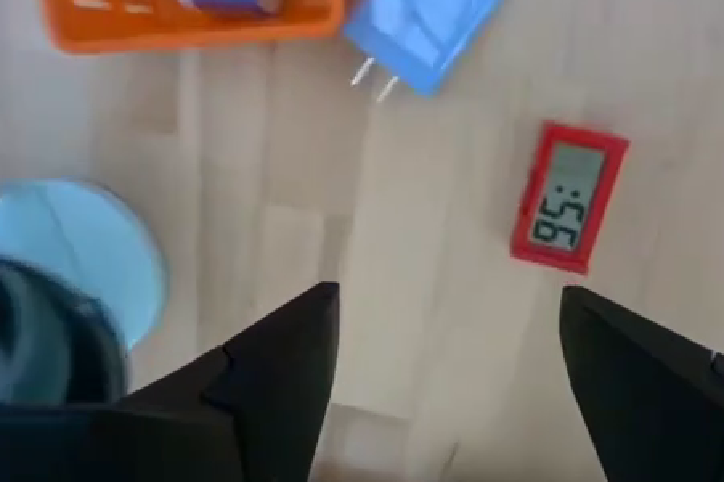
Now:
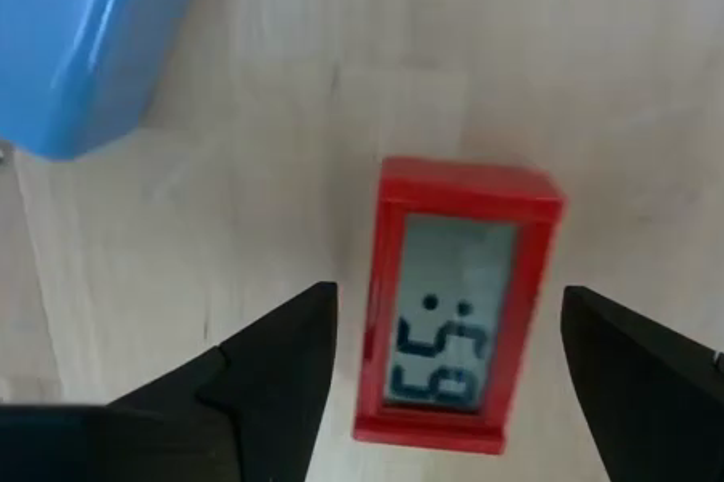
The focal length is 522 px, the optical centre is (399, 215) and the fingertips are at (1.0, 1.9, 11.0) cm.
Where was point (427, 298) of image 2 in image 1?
[558, 186]
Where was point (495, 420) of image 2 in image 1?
[583, 256]
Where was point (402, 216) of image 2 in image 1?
[553, 142]
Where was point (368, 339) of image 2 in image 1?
[525, 205]
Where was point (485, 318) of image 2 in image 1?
[584, 200]
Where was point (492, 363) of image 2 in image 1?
[585, 225]
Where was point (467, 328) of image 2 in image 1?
[575, 205]
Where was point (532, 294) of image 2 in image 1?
[609, 190]
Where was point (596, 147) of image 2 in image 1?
[647, 123]
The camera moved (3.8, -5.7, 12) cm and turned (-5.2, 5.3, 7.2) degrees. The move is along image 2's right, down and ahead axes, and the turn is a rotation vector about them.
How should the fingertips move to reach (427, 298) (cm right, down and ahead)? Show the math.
Match in image 1: (558, 186)
Lens distortion: small
Corrected for the turn = (558, 186) rotated by (5.2, -5.3, -7.2) degrees = (500, 123)
Shift in y = 123 − 298 = -175 px
Pixels from centre = 123 − 215 = -92 px
Depth = (focal length × move down − pixels from centre × move ahead) ÷ shift = (522 × (-5.7) − (-92) × 12) ÷ (-175) = (-2975.4 − (-1104)) ÷ (-175) = -1871.4 ÷ (-175) = 10.7 cm
Right of the camera = (x − centre x) × depth ÷ focal length = (427 − 399) × 10.7 ÷ 522 = 0.6 cm
Down from the camera = (y − centre y) × depth ÷ focal length = (298 − 215) × 10.7 ÷ 522 = 1.7 cm
From the fingertips = (right, down, depth) − fingertips = (0.6, 1.7, 10.7) − (1.0, 1.9, 11.0) = (-0.4, -0.2, -0.3) cm
Between the fingers? yes
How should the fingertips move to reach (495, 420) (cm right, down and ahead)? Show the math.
Match in image 1: (583, 256)
Lens distortion: small
Corrected for the turn = (583, 256) rotated by (5.2, -5.3, -7.2) degrees = (531, 188)
Shift in y = 188 − 420 = -232 px
Pixels from centre = 188 − 215 = -27 px
Depth = (focal length × move down − pixels from centre × move ahead) ÷ shift = (522 × (-5.7) − (-27) × 12) ÷ (-232) = (-2975.4 − (-324)) ÷ (-232) = -2651.4 ÷ (-232) = 11.4 cm
Right of the camera = (x − centre x) × depth ÷ focal length = (495 − 399) × 11.4 ÷ 522 = 2.1 cm
Down from the camera = (y − centre y) × depth ÷ focal length = (420 − 215) × 11.4 ÷ 522 = 4.5 cm
From the fingertips = (right, down, depth) − fingertips = (2.1, 4.5, 11.4) − (1.0, 1.9, 11.0) = (1.1, 2.6, 0.4) cm
Between the fingers? no
